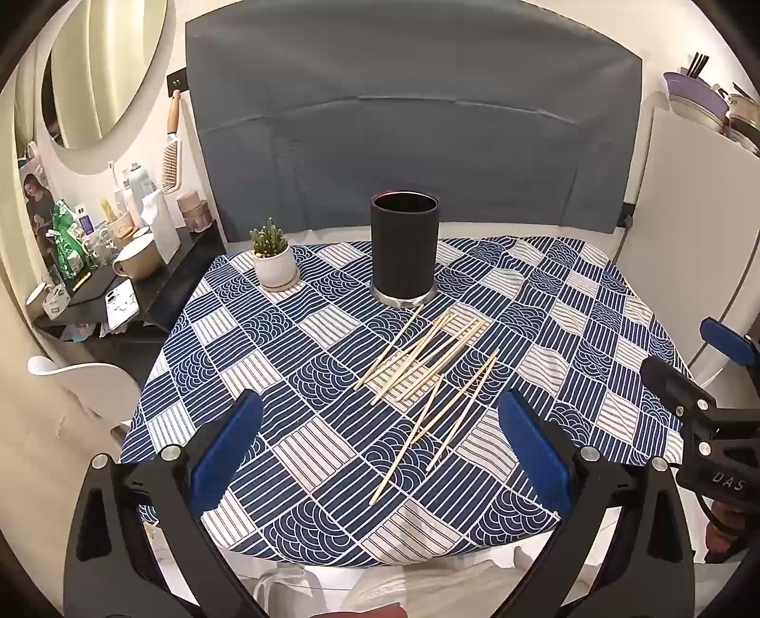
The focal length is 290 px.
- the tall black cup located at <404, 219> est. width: 9.6 cm
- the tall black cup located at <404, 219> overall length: 18.8 cm
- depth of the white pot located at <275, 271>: 48.3 cm
